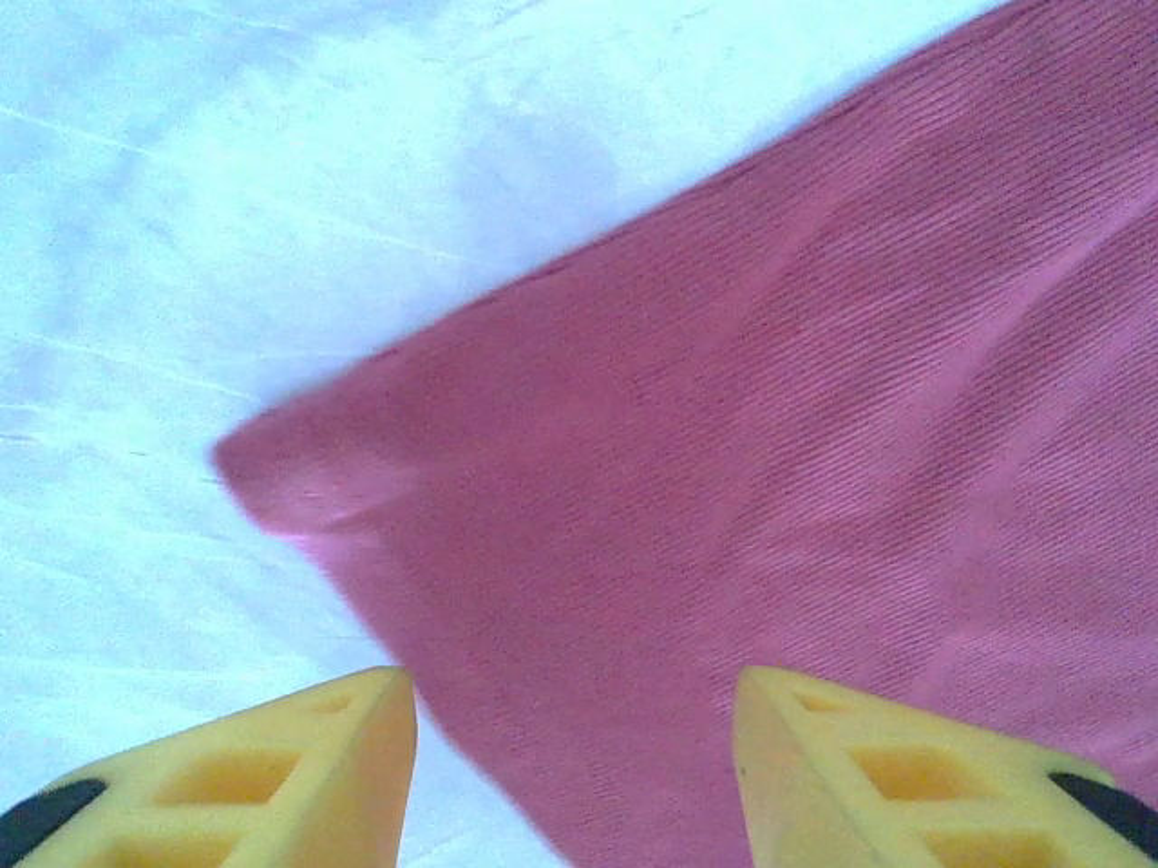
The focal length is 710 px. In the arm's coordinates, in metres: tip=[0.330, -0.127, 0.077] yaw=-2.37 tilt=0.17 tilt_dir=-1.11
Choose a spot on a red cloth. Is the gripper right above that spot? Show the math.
Red cloth: pixel (822, 424)
Spot straight below the gripper: (557, 523)
Offset right in the image: about 0.053 m
Offset up in the image: about 0.021 m
Image right, in the arm's axes = (cos(yaw), sin(yaw)) = (cos(-2.37), sin(-2.37)) = (-0.717, -0.697)
Image up, in the arm's axes = (-sin(yaw), cos(yaw)) = (0.697, -0.717)
Move = offset right * image right + offset up * image up = 0.053 * (-0.717, -0.697) + 0.021 * (0.697, -0.717) = (-0.023, -0.052) m
Target = tip + move = (0.330, -0.127) + (-0.023, -0.052) = (0.307, -0.179) m
Distance to move = sqrt((-0.023)^2 + (-0.052)^2) = 0.057 m
Lined up (within 0.02 m)? 0.057 >= 0.02, so no
